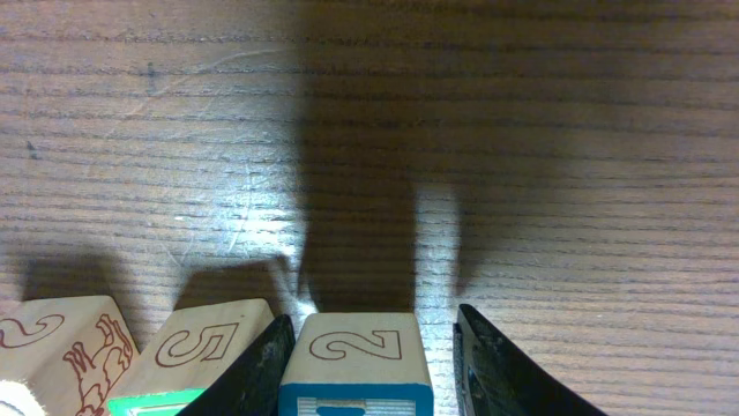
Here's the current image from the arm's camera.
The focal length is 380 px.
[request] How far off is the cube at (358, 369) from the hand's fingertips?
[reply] ~1.4 cm
